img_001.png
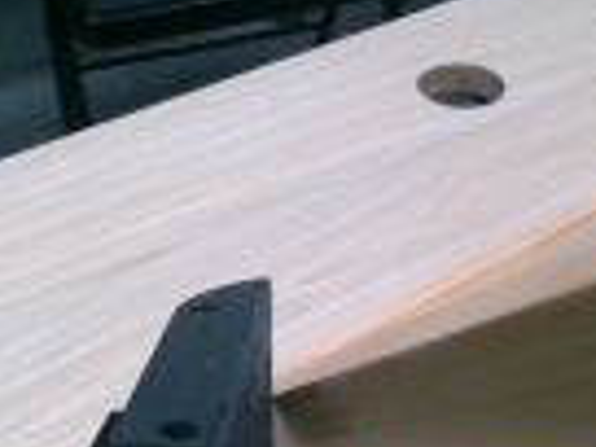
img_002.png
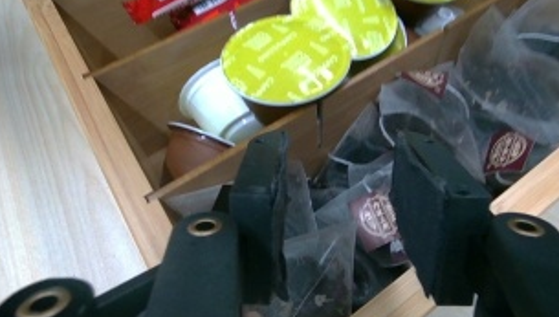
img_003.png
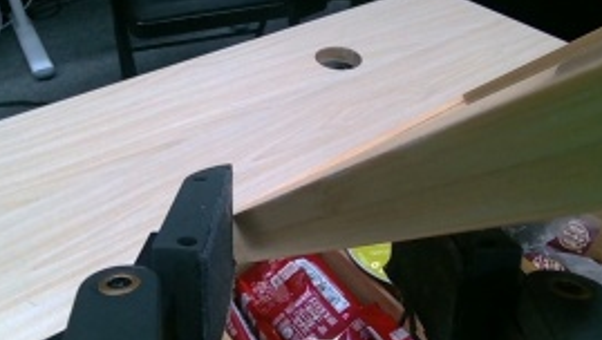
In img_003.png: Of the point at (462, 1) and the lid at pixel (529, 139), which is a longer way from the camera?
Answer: The point at (462, 1).
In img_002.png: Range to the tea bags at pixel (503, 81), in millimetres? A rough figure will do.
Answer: Approx. 157 mm.
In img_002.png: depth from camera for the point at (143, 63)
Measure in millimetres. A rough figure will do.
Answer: Approx. 178 mm.
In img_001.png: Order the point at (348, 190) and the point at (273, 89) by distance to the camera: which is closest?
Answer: The point at (348, 190).
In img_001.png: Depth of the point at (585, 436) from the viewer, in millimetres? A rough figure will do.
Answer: Approx. 68 mm.
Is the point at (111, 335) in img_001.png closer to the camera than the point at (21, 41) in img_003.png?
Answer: Yep.
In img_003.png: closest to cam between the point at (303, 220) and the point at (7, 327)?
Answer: The point at (303, 220).
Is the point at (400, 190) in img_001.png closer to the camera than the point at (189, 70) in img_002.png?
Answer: Nope.
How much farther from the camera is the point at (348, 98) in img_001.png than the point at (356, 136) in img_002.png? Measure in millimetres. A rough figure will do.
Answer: 360 mm.
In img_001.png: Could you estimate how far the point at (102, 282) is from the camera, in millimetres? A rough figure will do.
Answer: Approx. 424 mm.
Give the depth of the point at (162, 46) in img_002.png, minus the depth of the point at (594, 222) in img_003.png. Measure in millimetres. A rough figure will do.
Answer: -96 mm.
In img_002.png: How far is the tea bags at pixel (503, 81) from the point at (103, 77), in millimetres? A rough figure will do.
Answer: Approx. 168 mm.
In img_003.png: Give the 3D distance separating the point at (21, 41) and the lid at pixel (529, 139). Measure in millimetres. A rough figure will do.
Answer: Approx. 2041 mm.
